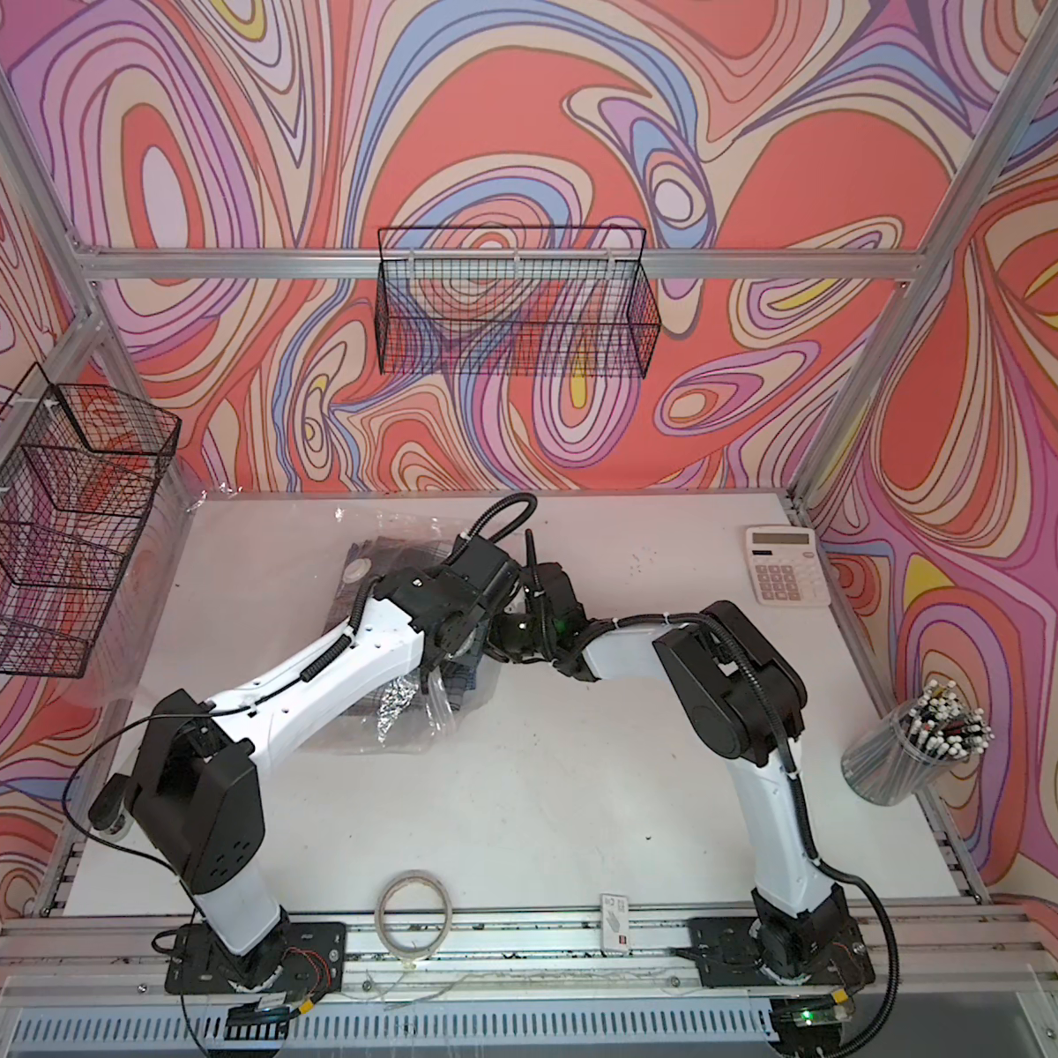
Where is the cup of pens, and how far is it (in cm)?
(921, 737), 74.2 cm
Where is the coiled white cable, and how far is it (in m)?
(407, 954), 0.744 m
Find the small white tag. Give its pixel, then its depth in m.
(613, 910), 0.769 m
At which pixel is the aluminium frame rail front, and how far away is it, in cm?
(608, 985), 73.1 cm
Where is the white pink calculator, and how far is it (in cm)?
(785, 562), 109.2 cm
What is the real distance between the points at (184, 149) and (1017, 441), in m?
1.08
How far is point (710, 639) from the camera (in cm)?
64.6
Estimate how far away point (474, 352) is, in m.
1.05
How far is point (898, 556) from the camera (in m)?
0.99
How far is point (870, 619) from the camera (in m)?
1.06
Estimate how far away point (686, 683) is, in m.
0.59
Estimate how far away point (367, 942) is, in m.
0.76
